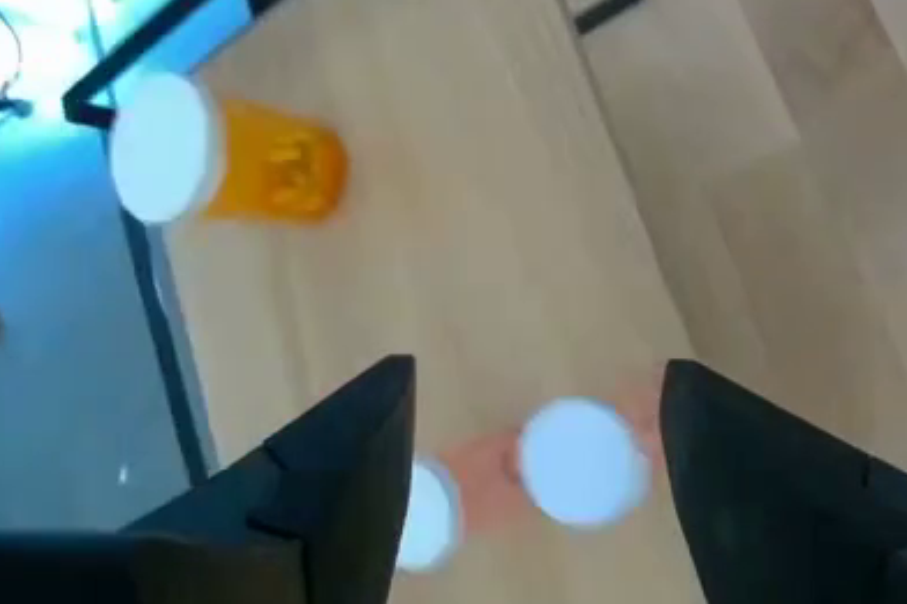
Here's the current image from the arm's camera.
(1) Report fingertip-to-pink bottle seen at (x=577, y=463) range. [inches] Format: JSON
Solution: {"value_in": 2.2}
